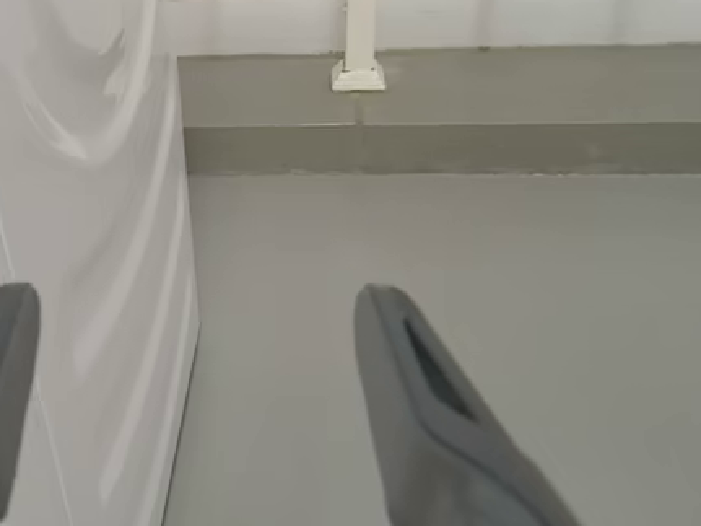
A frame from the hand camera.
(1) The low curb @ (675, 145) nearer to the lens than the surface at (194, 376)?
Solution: no
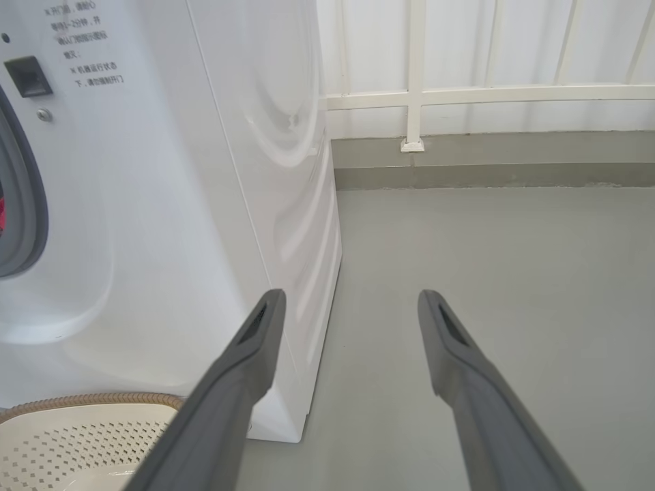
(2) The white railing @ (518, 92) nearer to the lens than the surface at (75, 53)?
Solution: no
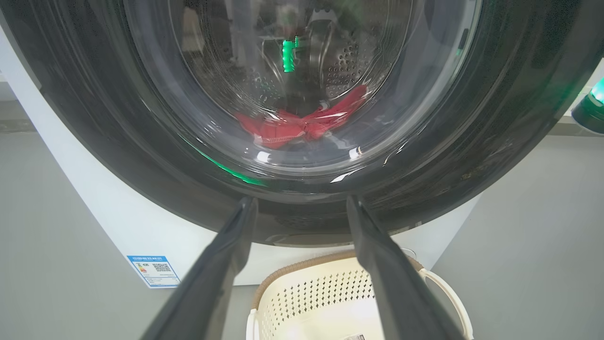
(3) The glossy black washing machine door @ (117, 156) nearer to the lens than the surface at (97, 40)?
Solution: no
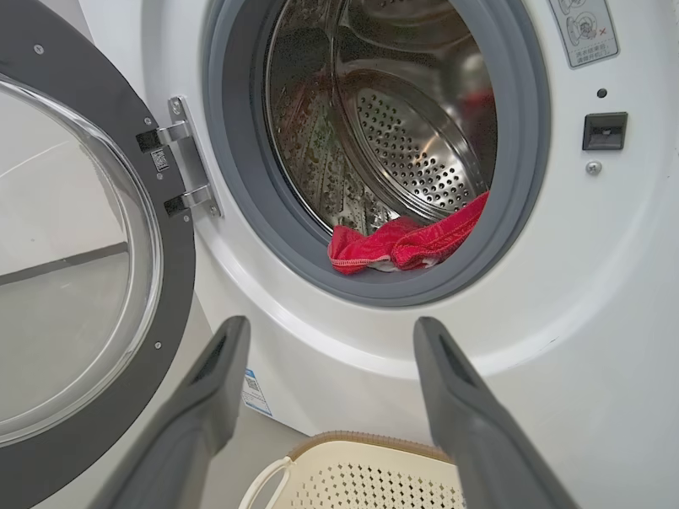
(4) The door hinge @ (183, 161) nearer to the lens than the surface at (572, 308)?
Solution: no
